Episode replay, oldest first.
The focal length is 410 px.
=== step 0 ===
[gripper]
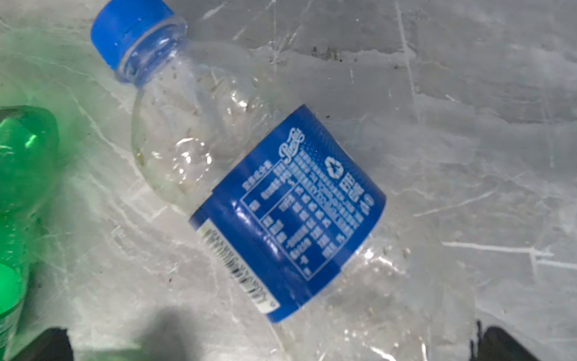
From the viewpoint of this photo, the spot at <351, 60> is 177 mm away.
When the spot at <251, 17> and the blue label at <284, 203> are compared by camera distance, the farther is the spot at <251, 17>.
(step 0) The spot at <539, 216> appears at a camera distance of 182 mm.
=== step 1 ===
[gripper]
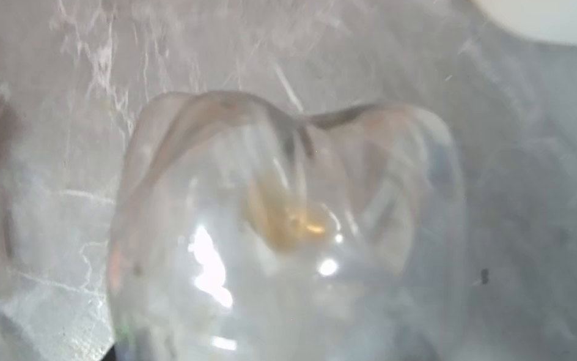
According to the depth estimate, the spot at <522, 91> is 238 mm from the camera.
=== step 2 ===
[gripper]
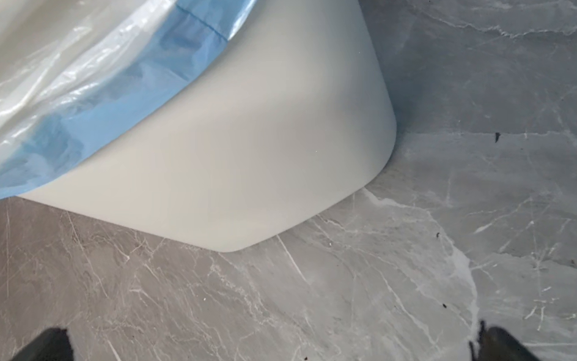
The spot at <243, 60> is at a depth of 153 mm.
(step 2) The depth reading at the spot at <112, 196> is 207 mm.
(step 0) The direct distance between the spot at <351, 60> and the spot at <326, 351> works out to 107 mm.
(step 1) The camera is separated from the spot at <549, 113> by 236 mm.
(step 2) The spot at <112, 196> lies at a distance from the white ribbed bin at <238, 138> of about 70 mm.
